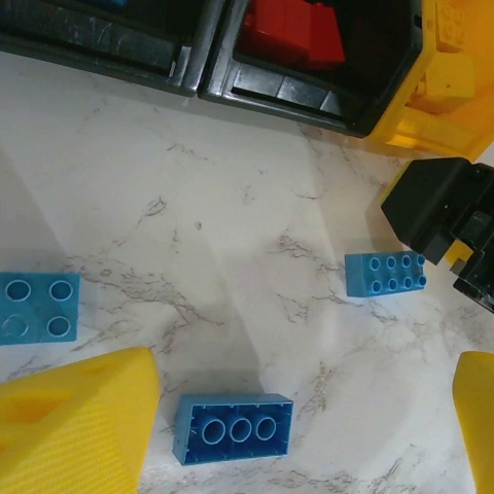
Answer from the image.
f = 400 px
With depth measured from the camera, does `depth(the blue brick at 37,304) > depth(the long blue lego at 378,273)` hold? no
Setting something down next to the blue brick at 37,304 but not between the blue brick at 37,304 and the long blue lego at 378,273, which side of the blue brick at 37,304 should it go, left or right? left
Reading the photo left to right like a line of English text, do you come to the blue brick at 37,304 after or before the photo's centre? before
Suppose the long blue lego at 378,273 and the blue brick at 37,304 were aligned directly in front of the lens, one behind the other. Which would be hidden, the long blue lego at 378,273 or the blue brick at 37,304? the long blue lego
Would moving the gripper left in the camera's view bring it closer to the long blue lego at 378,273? no
